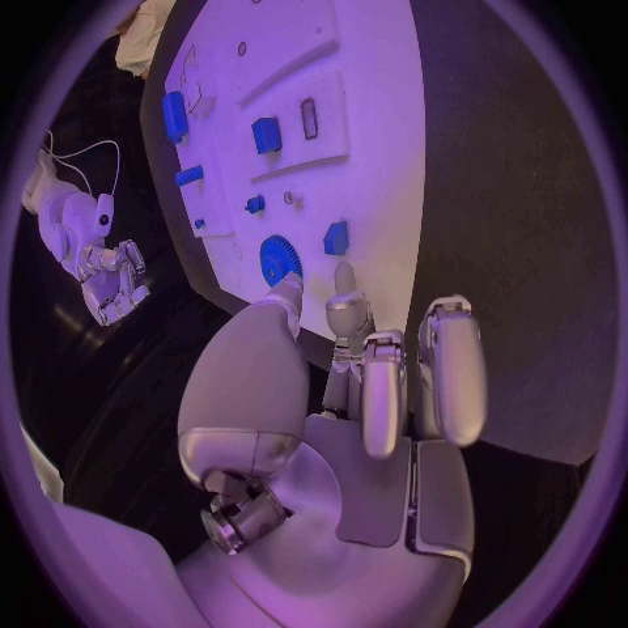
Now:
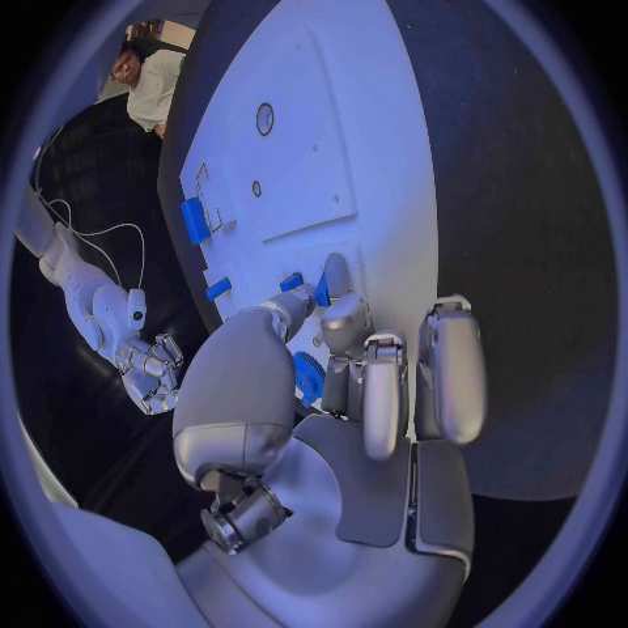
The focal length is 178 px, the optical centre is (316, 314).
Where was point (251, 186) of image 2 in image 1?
[237, 48]
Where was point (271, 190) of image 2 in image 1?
[256, 46]
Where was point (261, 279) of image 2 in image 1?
[234, 153]
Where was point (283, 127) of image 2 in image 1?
out of view
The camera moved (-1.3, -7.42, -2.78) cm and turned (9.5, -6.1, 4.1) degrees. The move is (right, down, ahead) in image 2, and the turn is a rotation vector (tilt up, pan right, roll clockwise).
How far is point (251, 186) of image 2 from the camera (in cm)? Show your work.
Match in image 1: (237, 48)
Lens distortion: too large to triangulate
Depth: about 14.8 cm
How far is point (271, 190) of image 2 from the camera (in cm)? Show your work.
Match in image 1: (256, 46)
Lens distortion: too large to triangulate
Depth: about 13.7 cm
